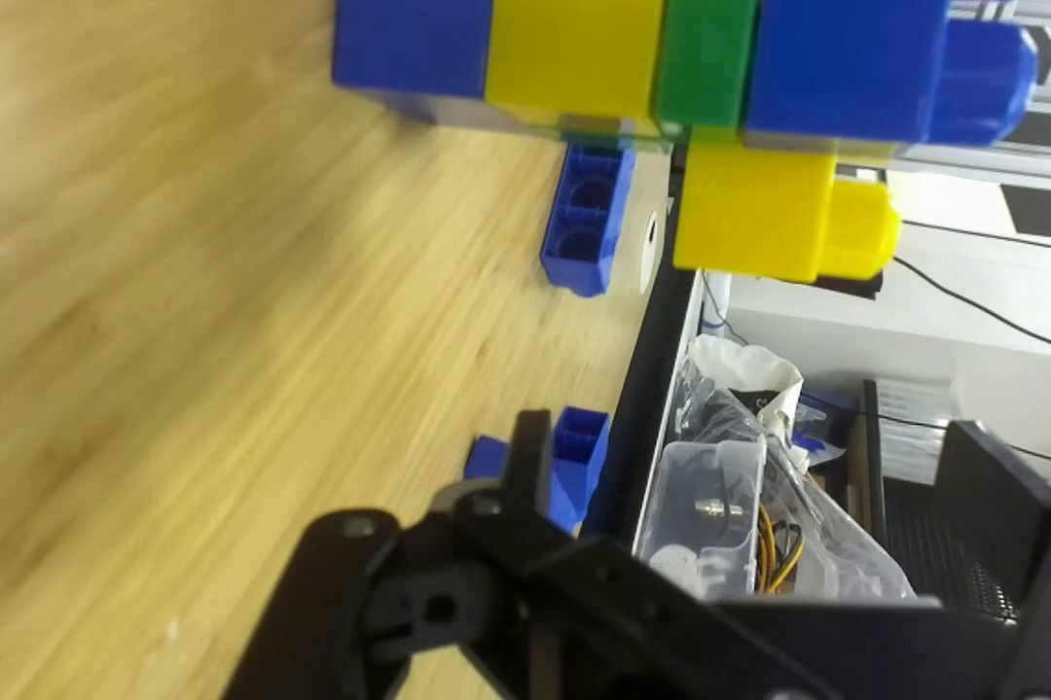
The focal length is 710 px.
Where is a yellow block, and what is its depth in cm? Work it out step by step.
Position in the image: (572, 47)
Edge pixels: (489, 59), (654, 67)
Size in pixels = sqrt((654 - 489)^2 + (67 - 59)^2) = 165 px
True size: about 4.0 cm
Distance from the camera = focal length * true size / size in pixels = 710 * 4.0 / 165 = 17.2 cm
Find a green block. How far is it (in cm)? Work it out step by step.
Position in the image: (706, 37)
Edge pixels: (659, 62), (748, 72)
Size in pixels = sqrt((748 - 659)^2 + (72 - 62)^2) = 90 px
True size: about 2.0 cm
Distance from the camera = focal length * true size / size in pixels = 710 * 2.0 / 90 = 15.8 cm
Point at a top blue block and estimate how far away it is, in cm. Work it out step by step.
Position in the image: (413, 42)
Edge pixels: (336, 37), (487, 49)
Size in pixels = sqrt((487 - 336)^2 + (49 - 37)^2) = 151 px
True size: about 3.6 cm
Distance from the camera = focal length * true size / size in pixels = 710 * 3.6 / 151 = 16.9 cm
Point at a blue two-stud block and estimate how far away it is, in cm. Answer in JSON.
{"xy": [595, 186], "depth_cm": 38.7}
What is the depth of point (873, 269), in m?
0.202
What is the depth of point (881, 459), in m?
1.767
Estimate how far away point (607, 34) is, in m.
0.164
